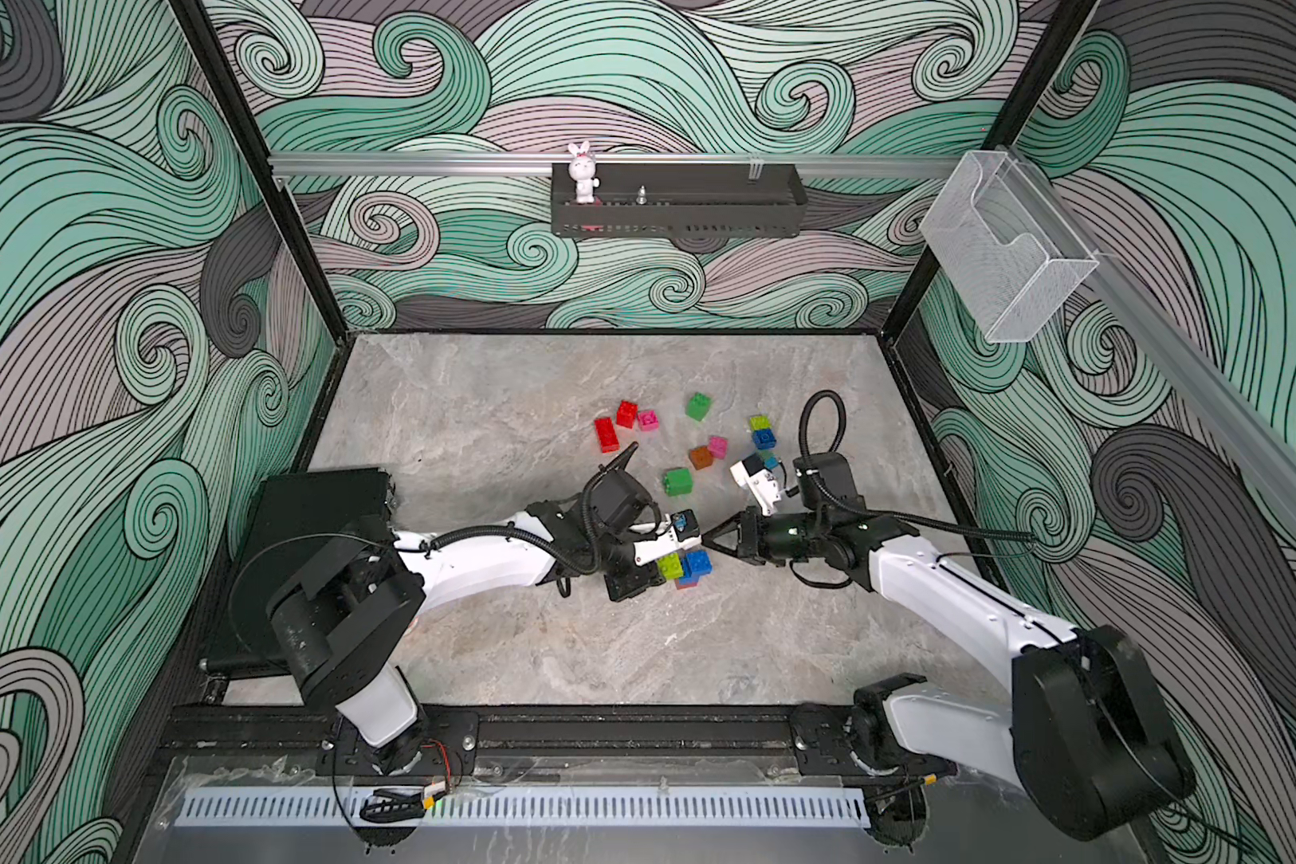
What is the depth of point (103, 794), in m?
0.667
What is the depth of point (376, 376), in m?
1.156
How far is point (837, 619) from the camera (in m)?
0.854
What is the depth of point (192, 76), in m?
0.823
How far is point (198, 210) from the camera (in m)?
0.840
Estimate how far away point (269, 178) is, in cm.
97.3
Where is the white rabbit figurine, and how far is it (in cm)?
(582, 164), 90.6 cm
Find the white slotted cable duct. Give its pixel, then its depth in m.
(201, 806), 0.711 m
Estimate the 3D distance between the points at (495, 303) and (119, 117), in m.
0.667
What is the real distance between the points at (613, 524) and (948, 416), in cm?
77.3
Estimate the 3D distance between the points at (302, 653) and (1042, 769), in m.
0.561
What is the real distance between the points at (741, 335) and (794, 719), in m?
0.735
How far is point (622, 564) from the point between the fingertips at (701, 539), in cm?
14.9
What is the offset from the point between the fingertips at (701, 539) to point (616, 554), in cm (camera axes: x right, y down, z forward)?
-12.6, -0.9, -10.1
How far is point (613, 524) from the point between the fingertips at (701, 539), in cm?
20.0
